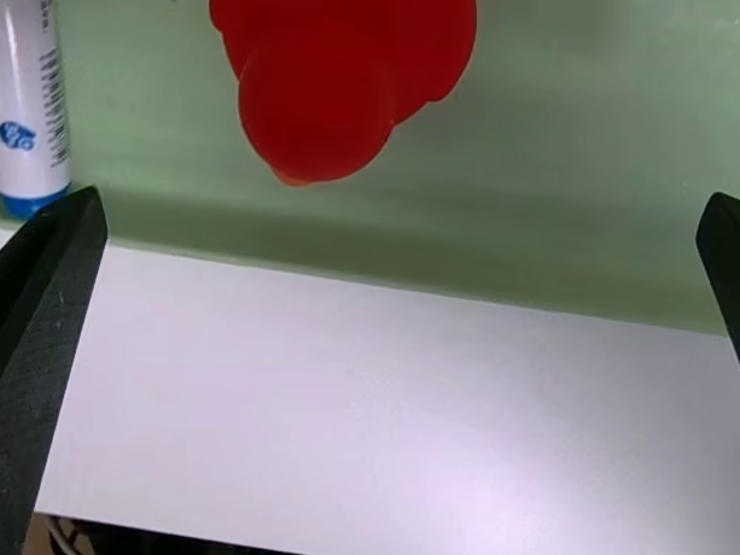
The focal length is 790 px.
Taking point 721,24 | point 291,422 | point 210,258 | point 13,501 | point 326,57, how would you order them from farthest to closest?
1. point 291,422
2. point 210,258
3. point 721,24
4. point 326,57
5. point 13,501

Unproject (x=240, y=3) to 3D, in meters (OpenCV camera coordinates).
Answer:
(-0.022, -0.045, 0.128)

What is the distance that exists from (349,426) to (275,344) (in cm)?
3.6

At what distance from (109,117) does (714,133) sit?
12.8cm

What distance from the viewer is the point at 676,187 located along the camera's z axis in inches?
6.81

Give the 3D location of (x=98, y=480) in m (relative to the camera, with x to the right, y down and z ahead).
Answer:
(-0.088, 0.066, 0.250)

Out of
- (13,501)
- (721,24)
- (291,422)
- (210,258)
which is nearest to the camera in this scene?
(13,501)

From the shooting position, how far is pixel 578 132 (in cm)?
16.6

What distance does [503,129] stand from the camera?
6.55 inches

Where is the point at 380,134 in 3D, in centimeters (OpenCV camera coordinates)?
(0.2, -2.3, 12.5)

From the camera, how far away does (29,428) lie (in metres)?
0.10

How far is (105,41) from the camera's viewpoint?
0.520 ft

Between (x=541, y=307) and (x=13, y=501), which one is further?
(x=541, y=307)

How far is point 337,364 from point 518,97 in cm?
8.7

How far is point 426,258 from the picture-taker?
0.602 ft

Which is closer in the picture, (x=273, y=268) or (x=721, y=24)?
(x=721, y=24)

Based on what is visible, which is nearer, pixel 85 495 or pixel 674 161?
pixel 674 161

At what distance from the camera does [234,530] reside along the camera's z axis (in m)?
0.26

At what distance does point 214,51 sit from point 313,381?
0.314ft

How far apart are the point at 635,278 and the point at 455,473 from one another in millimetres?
84

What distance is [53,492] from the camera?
0.26 meters

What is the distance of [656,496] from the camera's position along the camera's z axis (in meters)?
0.24

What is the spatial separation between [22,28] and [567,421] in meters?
0.17
